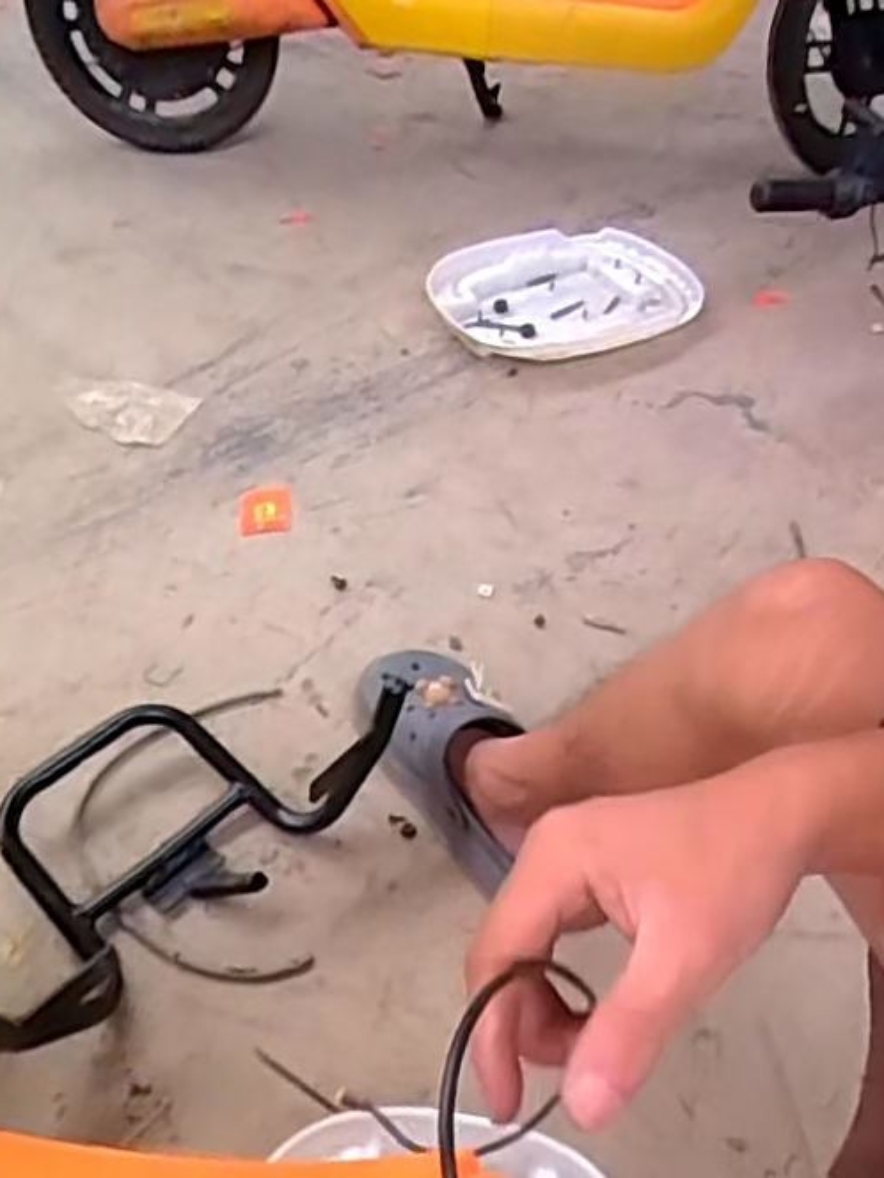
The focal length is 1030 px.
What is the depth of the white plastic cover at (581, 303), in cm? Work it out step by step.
Edges: (438, 315), (690, 267)
Physical span ~ 34.9 cm
Span in the image = sqrt((690 - 438)**2 + (315 - 267)**2) = 257 px
Depth = focal length * physical span / span in the image = 1030 * 34.9 / 257 = 139.9 cm
